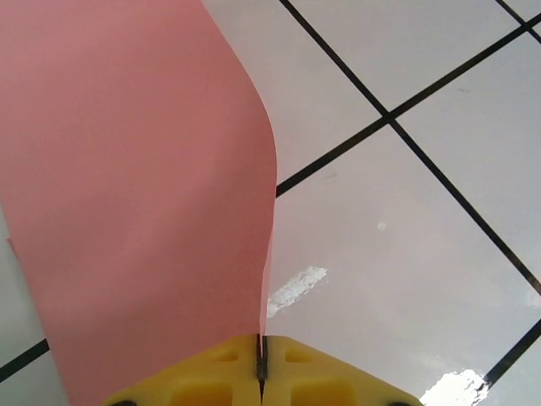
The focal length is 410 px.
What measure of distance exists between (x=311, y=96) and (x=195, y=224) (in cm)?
7.6

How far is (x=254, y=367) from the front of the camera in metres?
0.07

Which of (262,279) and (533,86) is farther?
(533,86)

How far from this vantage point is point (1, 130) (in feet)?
0.49

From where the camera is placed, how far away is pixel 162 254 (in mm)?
142

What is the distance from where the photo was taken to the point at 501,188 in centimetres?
17.5

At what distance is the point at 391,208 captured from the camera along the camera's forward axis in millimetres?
164

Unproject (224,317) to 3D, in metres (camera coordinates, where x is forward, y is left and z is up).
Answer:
(0.138, 0.016, -0.039)

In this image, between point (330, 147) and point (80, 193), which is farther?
point (330, 147)

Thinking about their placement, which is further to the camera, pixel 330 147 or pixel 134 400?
pixel 330 147

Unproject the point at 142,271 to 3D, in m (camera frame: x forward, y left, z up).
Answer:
(0.139, 0.044, -0.024)

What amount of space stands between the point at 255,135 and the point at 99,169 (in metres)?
0.06

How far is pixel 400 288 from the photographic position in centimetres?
15.3

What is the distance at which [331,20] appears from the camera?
193 mm

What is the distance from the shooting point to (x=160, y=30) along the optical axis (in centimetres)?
17.6

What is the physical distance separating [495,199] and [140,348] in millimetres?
151

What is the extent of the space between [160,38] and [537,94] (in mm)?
177

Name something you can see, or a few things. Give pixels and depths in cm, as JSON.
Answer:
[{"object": "sheet", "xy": [136, 166], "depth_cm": 15.2}]
